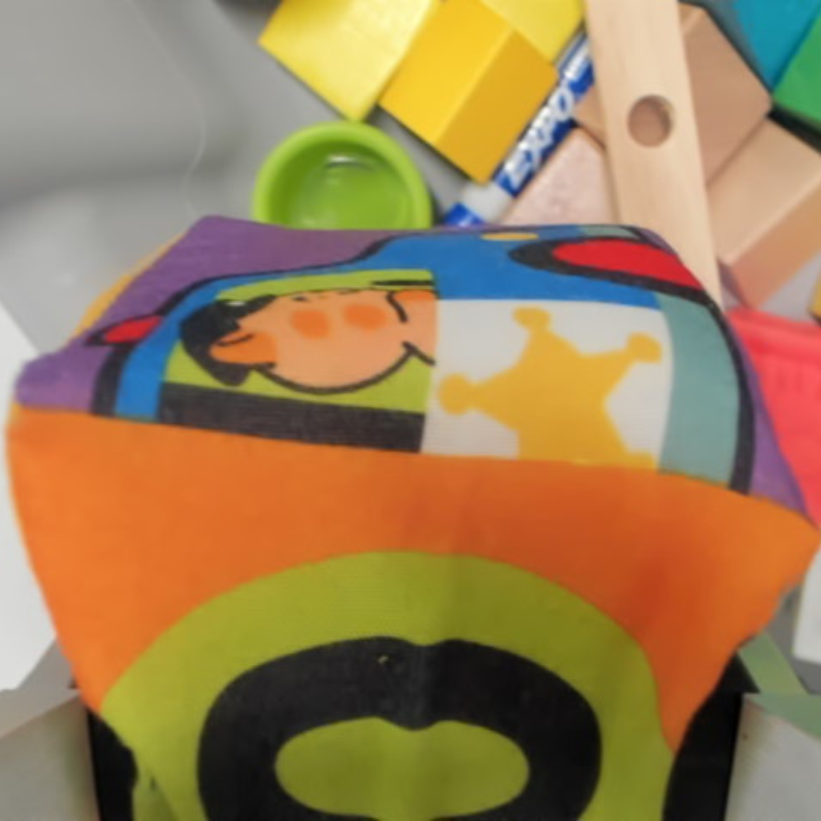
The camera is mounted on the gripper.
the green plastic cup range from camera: 0.29m
